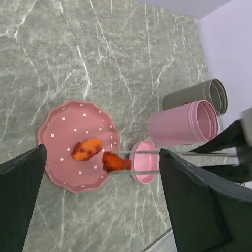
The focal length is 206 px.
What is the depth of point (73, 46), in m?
0.49
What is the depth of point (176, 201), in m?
0.11
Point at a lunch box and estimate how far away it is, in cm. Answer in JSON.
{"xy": [182, 123], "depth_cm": 50.4}
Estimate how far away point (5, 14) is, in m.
0.40
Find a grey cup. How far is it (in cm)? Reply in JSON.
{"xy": [202, 96], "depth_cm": 54.4}
